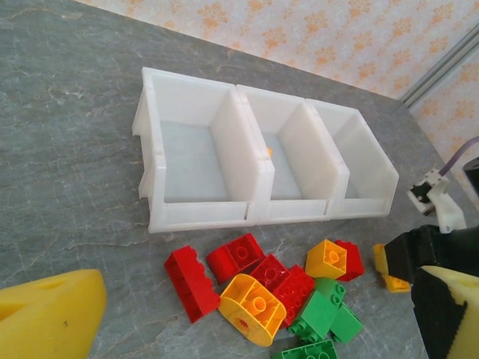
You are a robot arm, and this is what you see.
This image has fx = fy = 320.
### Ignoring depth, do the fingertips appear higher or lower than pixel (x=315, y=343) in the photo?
In the photo, the fingertips appear higher than pixel (x=315, y=343).

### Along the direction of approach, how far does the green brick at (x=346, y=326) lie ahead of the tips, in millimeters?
About 163 mm.

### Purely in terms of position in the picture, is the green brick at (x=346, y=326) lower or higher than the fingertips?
The green brick at (x=346, y=326) is lower in the picture.

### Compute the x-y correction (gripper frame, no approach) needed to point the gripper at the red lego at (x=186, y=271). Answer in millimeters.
Shift 64 mm to the left and 140 mm down.

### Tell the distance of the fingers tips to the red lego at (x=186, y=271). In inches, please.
Something like 8.4 in.

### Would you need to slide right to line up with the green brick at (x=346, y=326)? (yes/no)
yes

